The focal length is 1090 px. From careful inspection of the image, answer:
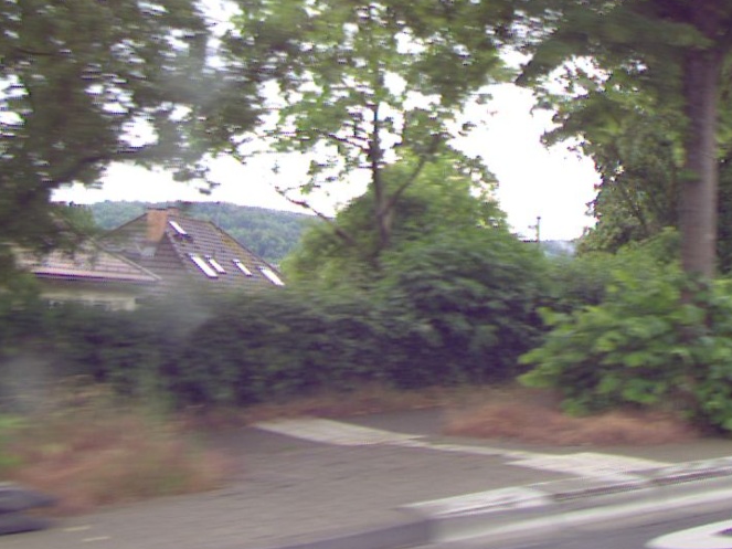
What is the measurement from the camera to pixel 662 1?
1102 centimetres

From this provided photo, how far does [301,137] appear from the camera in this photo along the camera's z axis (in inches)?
693

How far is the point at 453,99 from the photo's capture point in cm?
1419

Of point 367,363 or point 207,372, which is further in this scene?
point 367,363

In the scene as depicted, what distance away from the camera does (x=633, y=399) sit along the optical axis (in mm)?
10376

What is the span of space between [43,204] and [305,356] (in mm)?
3679

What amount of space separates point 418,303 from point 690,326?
405 centimetres

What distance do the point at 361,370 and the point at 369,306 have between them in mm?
774

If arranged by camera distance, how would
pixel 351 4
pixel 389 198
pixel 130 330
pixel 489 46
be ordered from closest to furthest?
pixel 130 330 → pixel 351 4 → pixel 489 46 → pixel 389 198

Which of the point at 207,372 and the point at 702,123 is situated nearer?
the point at 702,123

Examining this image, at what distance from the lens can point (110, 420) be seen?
7927mm

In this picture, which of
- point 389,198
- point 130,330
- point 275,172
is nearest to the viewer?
point 130,330

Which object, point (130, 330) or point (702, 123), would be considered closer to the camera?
point (702, 123)

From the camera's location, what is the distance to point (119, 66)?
12610mm

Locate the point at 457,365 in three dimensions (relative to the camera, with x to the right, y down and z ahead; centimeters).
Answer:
(120, 115, 1451)

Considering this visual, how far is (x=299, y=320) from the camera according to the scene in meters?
12.8

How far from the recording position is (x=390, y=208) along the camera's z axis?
18.4 meters

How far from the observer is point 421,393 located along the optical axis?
1317cm

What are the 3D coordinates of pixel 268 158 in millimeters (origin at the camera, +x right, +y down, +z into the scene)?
(-1756, -2007, 19550)

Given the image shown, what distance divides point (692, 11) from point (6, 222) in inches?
325

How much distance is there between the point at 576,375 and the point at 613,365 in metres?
0.78

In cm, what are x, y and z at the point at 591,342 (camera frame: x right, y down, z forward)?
(231, 67, 1124)

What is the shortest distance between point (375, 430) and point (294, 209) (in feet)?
35.3
